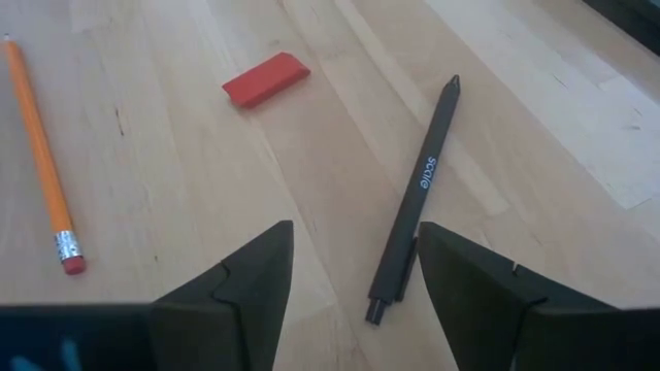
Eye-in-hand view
Input: Let me know the depth of the black pen. (in mm) A rough figure will do. Format: JSON
Output: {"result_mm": 157}
Input: Tell me the actual length of the red eraser. (in mm) A rough figure will do. Format: JSON
Output: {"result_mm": 48}
Input: The red eraser at pixel (266, 79) is how far from the orange pencil at pixel (42, 155)? (in mm) A rough figure will do. Format: JSON
Output: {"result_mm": 125}
